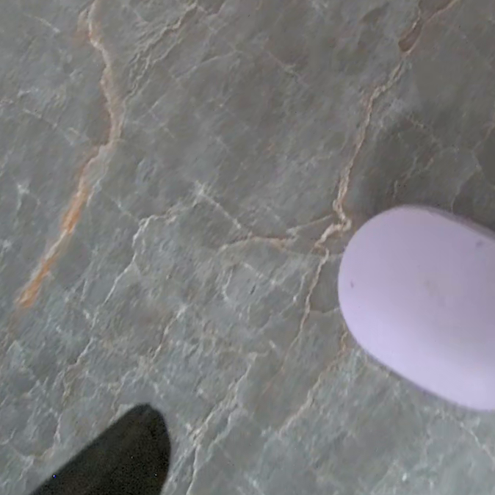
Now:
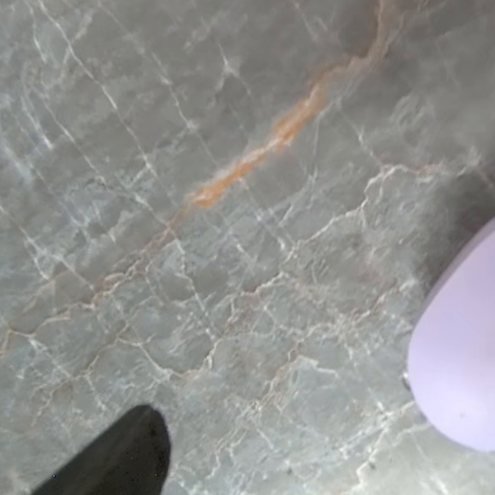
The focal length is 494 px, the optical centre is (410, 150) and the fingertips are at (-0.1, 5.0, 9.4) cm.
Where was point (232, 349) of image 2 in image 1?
[71, 418]
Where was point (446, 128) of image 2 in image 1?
[175, 173]
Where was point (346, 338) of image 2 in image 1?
[149, 376]
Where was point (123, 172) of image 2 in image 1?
out of view
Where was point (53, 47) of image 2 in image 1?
out of view
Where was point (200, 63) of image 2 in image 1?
[3, 194]
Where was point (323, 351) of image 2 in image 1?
[136, 394]
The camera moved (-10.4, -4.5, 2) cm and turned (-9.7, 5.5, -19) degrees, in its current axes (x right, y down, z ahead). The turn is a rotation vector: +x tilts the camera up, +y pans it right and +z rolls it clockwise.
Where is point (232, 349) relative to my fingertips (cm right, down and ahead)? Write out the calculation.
In image 1: (71, 418)
Lens distortion: small
Without the rotation = (71, 418) rotated by (9.7, -5.5, 19) degrees = (-40, 204)
Parallax in x = -40 - 232 = -272 px
Pixels from centre = -40 - 410 = -450 px
Depth = (focal length * move right - pixels from centre * move ahead) / parallax = (494 * (-10.4) - (-450) * 2) / (-272) = (-5137.6 - (-900)) / (-272) = -4237.6 / (-272) = 15.6 cm
Right of the camera ≈ -5.6 cm
Down from the camera ≈ 5.9 cm
From the fingertips = (right, down, depth) - fingertips = (-5.6, 5.9, 15.6) - (-0.1, 5.0, 9.4) = (-5.5, 0.9, 6.2) cm
If I closed now, would that point be between the fingertips? no
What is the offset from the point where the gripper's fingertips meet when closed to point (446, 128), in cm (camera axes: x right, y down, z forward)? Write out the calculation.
In image 1: (175, 173)
Lens distortion: small
Without the rotation = (175, 173) rotated by (9.7, -5.5, 19) degrees = (129, -3)
Parallax in x = 129 - 446 = -317 px
Pixels from centre = 129 - 410 = -281 px
Depth = (focal length * move right - pixels from centre * move ahead) / parallax = (494 * (-10.4) - (-281) * 2) / (-317) = (-5137.6 - (-562)) / (-317) = -4575.6 / (-317) = 14.4 cm
Right of the camera = (x - centre x) * depth / focal length = (446 - 410) * 14.4 / 494 = 1.0 cm
Down from the camera = (y - centre y) * depth / focal length = (128 - 150) * 14.4 / 494 = -0.6 cm
From the fingertips = (right, down, depth) - fingertips = (1.0, -0.6, 14.4) - (-0.1, 5.0, 9.4) = (1.1, -5.6, 5.0) cm
If I closed now, would that point be between the fingertips? no
